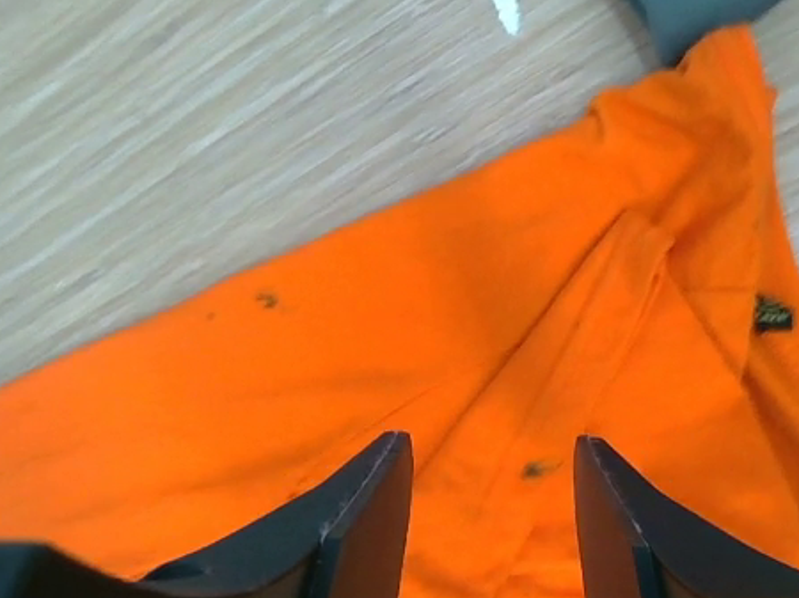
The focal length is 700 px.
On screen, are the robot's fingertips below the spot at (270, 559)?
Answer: no
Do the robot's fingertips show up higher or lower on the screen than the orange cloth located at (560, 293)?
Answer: lower
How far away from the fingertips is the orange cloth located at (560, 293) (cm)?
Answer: about 11.8 cm
